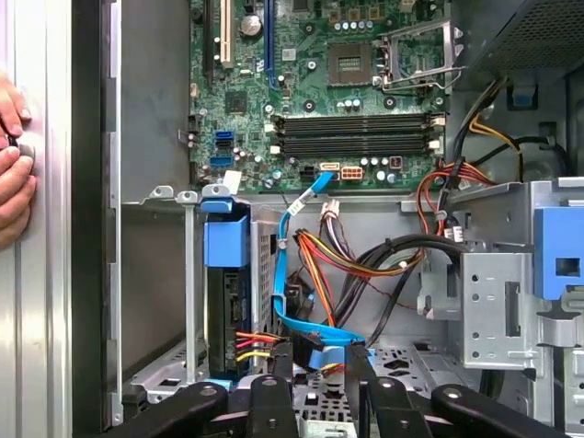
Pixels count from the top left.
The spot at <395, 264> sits 30.1 cm from the camera.
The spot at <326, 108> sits 34.8 cm from the camera.
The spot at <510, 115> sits 33.6 cm from the camera.
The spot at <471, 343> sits 18.9 cm from the camera.
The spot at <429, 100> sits 33.5 cm from the camera.
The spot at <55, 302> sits 40.0 cm from the camera.
